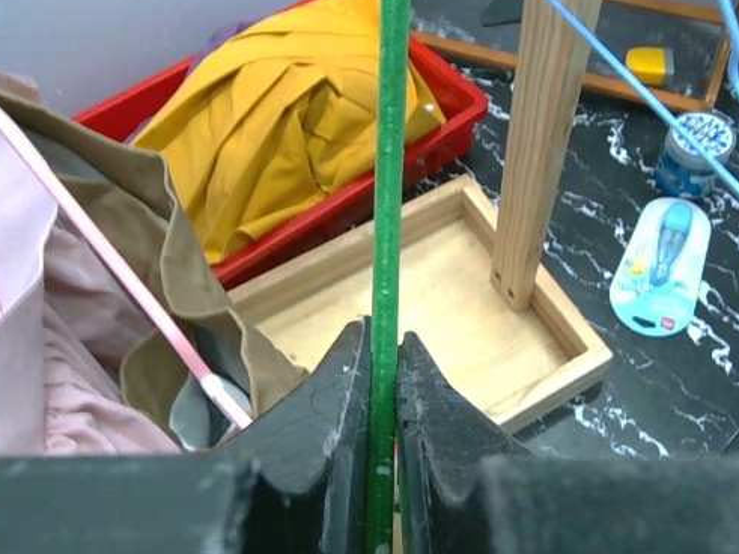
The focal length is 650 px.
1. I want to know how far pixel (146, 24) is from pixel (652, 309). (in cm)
Straight-line distance, pixel (146, 24) to pixel (652, 309): 64.0 cm.
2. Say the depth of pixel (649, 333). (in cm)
From the lens, pixel (649, 333) is about 61.0 cm away.
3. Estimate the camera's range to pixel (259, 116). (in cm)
The camera is separated from pixel (259, 116) by 62.8 cm.
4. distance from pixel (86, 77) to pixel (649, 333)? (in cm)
The real-world distance between pixel (86, 77) and pixel (649, 333) is approximately 67.1 cm.
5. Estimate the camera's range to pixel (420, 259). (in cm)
From the lens, pixel (420, 259) is about 67.2 cm away.
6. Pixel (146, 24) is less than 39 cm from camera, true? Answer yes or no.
No.
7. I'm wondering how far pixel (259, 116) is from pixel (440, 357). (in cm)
The estimated distance from pixel (259, 116) to pixel (440, 357) is 28.9 cm.
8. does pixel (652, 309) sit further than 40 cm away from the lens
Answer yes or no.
Yes.
